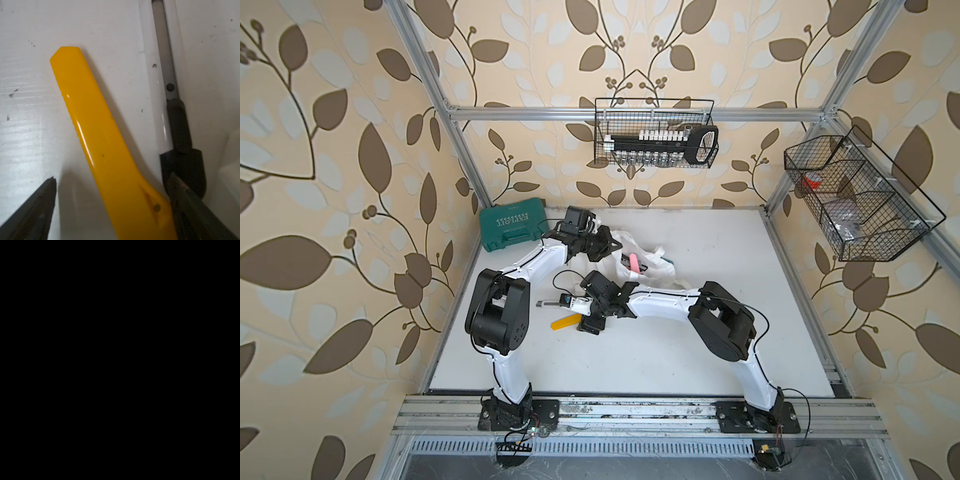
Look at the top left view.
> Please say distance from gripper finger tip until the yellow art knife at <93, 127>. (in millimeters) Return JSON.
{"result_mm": 36}
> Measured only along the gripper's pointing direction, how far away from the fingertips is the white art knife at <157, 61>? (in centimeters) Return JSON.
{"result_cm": 5.0}
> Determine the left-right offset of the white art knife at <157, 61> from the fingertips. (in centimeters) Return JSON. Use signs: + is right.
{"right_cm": 3.4}
